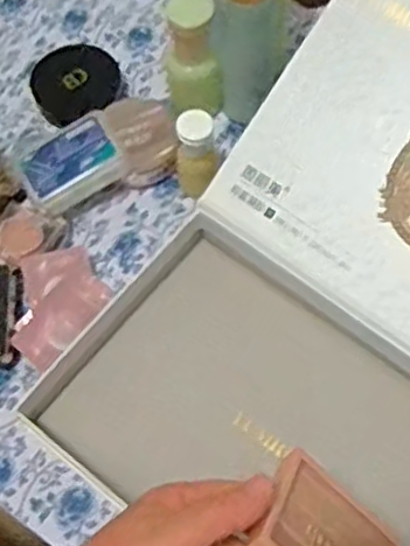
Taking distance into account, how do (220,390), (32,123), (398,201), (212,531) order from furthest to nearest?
1. (32,123)
2. (220,390)
3. (398,201)
4. (212,531)

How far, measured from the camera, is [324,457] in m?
0.531

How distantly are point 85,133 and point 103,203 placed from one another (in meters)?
0.057

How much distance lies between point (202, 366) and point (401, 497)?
0.165 metres

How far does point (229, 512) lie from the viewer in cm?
30.9

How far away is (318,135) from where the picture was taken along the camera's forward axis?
519 millimetres

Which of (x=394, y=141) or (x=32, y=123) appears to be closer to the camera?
(x=394, y=141)

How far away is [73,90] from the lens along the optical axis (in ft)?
2.041

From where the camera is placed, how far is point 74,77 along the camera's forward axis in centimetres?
62.3

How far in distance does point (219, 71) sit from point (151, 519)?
37.3 cm

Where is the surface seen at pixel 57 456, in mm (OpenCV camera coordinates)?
(-101, 127, 513)

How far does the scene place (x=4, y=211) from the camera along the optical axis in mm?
570

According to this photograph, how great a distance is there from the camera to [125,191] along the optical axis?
1.964ft

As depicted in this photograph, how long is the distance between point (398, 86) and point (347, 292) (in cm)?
13.7

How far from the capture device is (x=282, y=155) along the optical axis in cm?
52.5

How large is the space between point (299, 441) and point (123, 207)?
224 millimetres

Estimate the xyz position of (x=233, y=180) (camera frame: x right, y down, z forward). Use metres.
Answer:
(0.019, -0.064, 0.534)

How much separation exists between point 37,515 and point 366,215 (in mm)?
295

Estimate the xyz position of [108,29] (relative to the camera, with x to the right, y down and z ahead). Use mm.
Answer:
(-84, -209, 671)

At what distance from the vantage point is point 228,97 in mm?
590

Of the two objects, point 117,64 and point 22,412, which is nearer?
point 22,412

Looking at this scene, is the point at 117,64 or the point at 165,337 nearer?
the point at 165,337

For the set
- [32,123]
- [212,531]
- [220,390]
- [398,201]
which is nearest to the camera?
[212,531]
